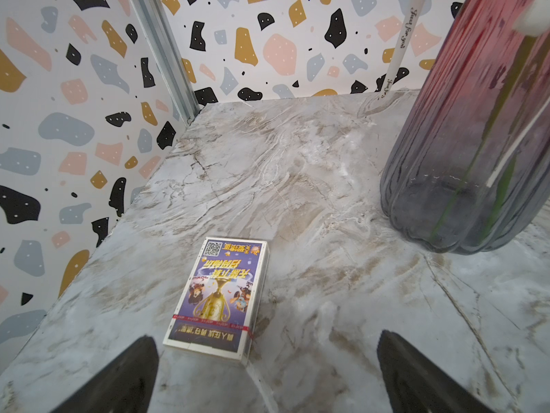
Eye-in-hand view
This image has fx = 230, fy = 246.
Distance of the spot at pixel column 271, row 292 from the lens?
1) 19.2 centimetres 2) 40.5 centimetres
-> 1)
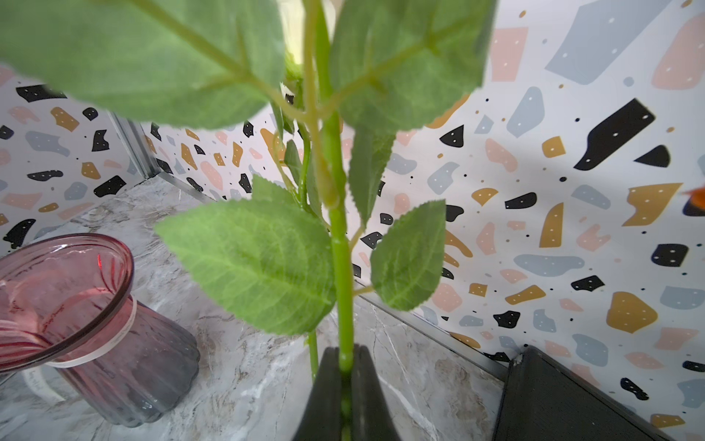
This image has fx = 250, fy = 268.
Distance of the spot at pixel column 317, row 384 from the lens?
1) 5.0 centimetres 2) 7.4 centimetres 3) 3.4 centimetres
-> 2)
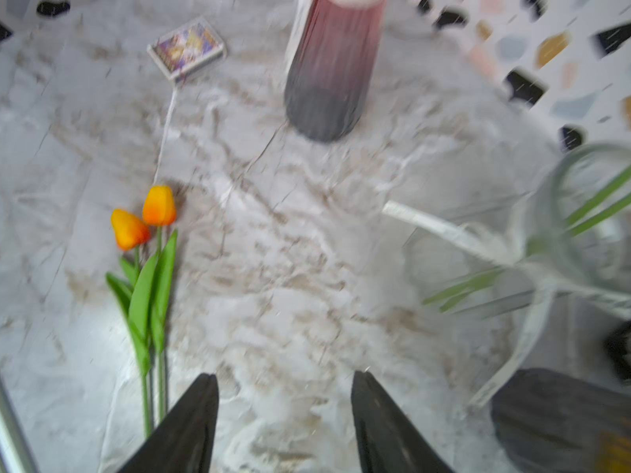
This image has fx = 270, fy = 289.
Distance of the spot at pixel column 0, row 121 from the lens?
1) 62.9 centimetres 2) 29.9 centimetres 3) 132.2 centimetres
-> 2)
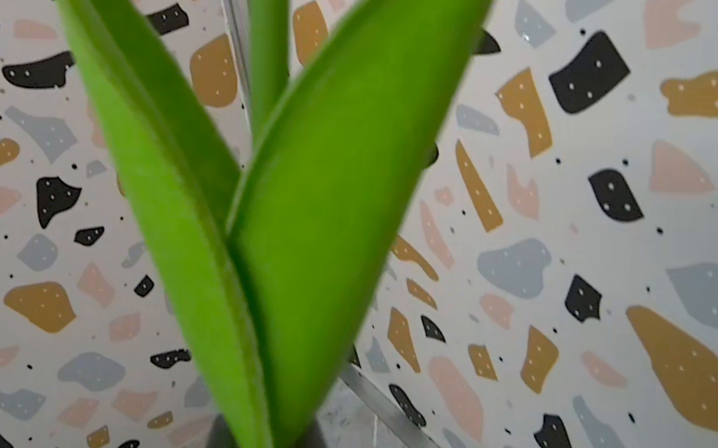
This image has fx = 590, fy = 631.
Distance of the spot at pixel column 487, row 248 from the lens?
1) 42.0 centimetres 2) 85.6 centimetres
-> 1)
